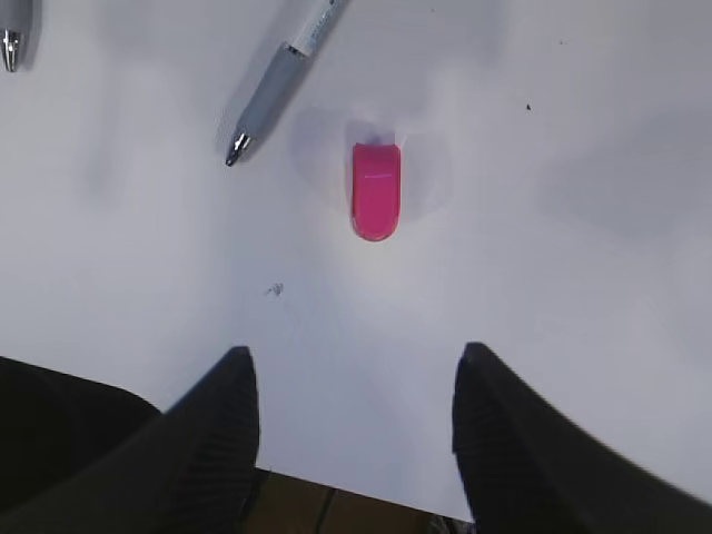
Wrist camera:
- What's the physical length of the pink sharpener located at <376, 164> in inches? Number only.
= 1.5
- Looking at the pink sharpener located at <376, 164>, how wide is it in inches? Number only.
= 0.7
